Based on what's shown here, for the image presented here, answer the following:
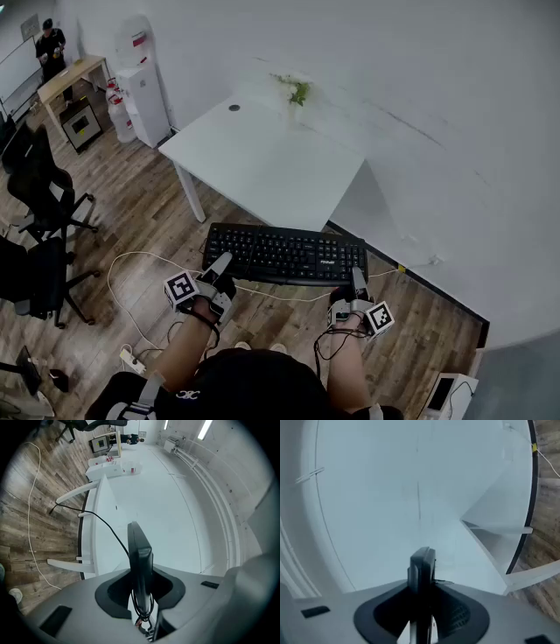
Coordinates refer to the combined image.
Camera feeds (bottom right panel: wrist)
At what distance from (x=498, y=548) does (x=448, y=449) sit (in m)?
1.046

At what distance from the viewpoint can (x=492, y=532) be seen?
84.4cm

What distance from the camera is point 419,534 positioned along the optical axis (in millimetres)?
928

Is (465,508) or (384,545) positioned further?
(384,545)

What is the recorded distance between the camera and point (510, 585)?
0.233 meters

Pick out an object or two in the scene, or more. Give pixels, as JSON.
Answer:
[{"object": "keyboard", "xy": [422, 580]}]

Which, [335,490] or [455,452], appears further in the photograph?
[335,490]

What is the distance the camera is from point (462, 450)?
611 mm

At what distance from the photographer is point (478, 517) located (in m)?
0.808

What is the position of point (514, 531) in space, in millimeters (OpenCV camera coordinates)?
(964, 1, 811)

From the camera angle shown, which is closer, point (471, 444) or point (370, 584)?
point (471, 444)

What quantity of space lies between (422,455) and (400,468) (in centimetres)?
19.5

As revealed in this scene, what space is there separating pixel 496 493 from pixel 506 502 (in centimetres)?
14.6

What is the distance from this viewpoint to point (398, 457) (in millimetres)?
681

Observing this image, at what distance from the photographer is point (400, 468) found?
718 mm

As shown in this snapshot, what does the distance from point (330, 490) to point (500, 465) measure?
5.327 feet

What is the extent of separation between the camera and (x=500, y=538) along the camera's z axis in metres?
0.859

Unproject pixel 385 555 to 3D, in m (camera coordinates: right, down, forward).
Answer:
(-0.378, 0.258, 1.070)
